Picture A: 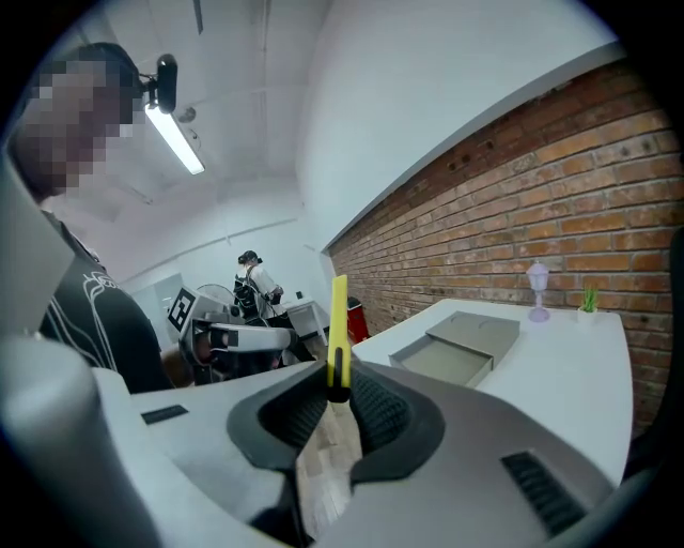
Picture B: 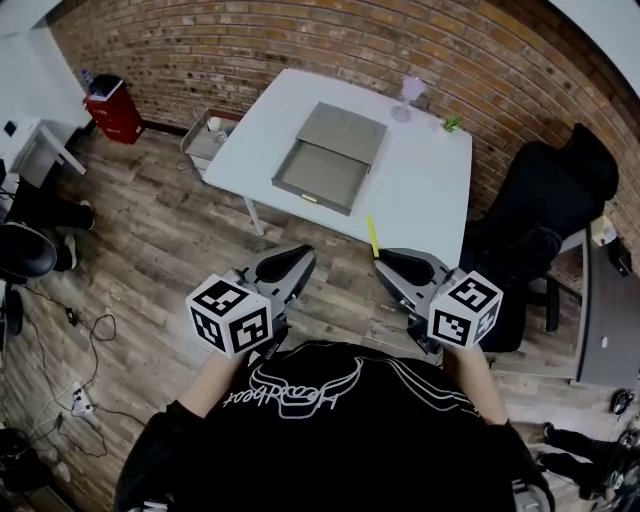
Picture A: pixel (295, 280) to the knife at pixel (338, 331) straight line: 2.54 metres
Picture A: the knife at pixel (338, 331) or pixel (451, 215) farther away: pixel (451, 215)
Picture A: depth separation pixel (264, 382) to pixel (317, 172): 1.56 metres
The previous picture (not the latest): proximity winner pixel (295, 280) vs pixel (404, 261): pixel (404, 261)
